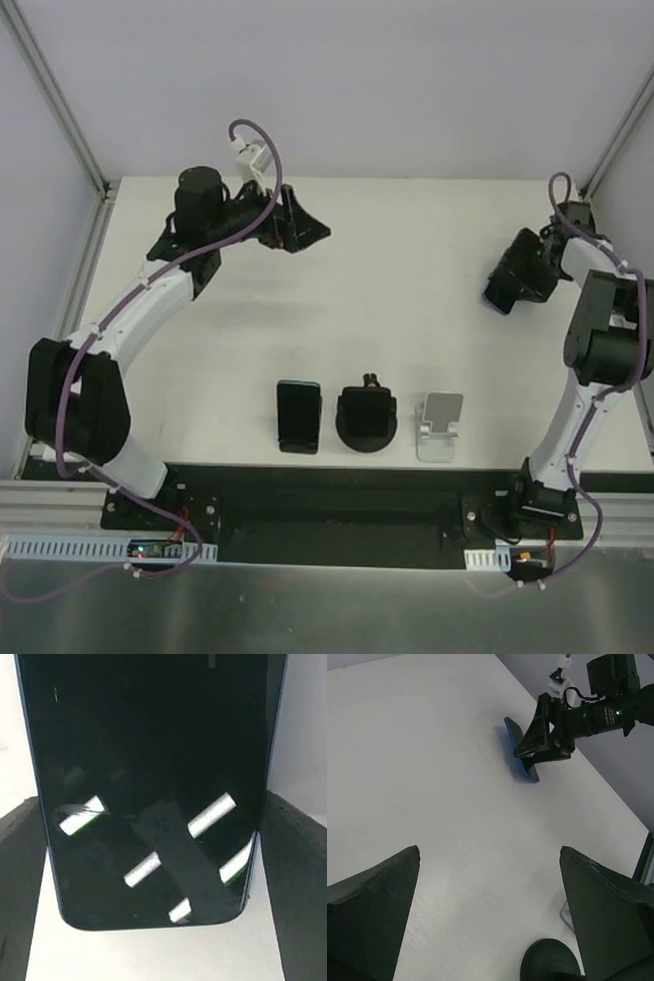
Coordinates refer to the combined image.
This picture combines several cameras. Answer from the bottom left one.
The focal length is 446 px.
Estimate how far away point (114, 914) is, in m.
0.164
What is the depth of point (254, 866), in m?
0.168
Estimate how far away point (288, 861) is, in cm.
10.7
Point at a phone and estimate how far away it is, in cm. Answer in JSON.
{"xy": [151, 689], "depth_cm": 12.0}
